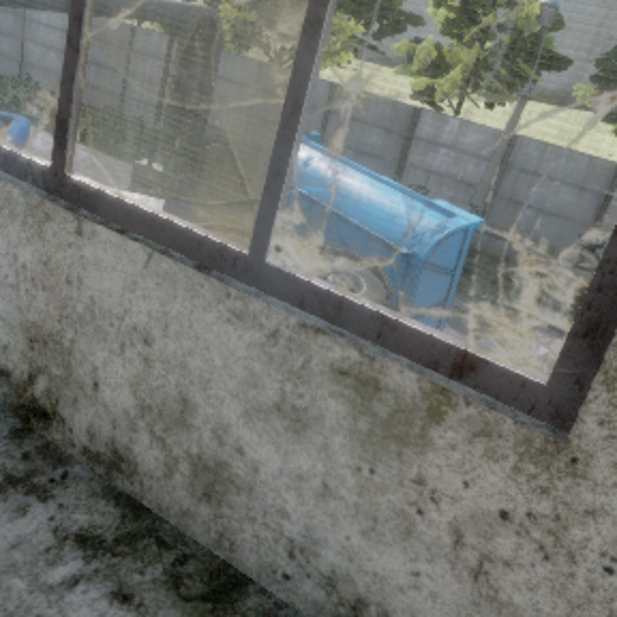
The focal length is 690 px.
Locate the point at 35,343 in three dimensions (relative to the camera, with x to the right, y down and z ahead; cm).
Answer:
(-89, 11, 216)

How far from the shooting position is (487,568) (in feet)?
5.52

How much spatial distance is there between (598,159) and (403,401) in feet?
66.0

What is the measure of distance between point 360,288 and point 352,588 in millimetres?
7842

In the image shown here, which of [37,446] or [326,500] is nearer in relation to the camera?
[326,500]

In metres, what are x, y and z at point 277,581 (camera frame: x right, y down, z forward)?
(-0.10, 0.73, 1.98)

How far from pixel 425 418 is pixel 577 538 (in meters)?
0.37

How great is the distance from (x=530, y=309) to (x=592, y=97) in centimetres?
1176

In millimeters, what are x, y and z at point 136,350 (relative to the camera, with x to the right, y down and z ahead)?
(-509, 113, 1971)

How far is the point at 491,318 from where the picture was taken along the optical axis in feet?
56.6

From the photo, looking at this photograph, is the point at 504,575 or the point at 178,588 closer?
the point at 504,575

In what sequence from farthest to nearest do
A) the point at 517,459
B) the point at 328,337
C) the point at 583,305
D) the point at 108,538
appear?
the point at 108,538 > the point at 328,337 > the point at 517,459 > the point at 583,305

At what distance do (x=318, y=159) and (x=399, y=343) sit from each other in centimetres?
1510

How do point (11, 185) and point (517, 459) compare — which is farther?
point (11, 185)

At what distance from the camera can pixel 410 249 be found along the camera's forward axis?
13.7 meters

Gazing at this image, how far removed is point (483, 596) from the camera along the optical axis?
67.3 inches

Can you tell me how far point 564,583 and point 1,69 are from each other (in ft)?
106

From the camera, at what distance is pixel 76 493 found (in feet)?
6.85

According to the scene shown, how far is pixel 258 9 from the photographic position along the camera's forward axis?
23572 mm

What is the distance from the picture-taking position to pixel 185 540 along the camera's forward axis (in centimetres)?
206

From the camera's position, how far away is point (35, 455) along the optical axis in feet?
7.13

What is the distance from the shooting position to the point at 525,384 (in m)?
1.54

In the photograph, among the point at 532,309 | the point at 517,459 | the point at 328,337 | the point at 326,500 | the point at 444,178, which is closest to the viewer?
the point at 517,459
